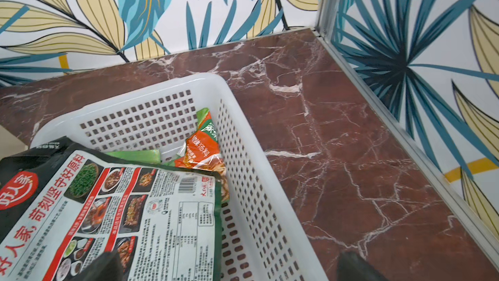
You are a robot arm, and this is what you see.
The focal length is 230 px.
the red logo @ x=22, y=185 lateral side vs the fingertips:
left
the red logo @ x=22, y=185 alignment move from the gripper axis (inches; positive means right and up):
(-8.7, -2.7)
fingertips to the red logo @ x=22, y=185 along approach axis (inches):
5.2
